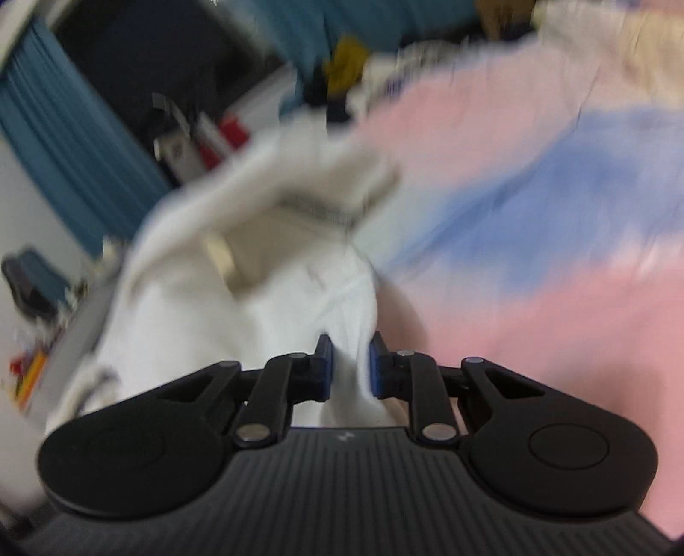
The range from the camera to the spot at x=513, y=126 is 0.33 m.
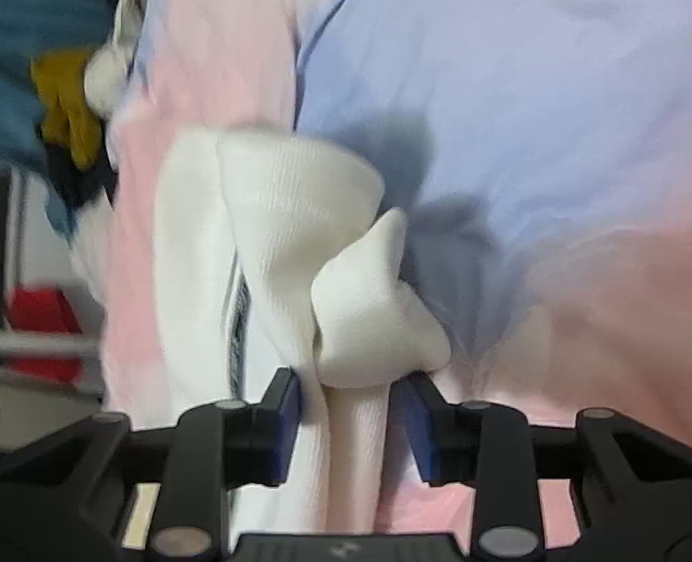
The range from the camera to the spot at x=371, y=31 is 0.23 m.
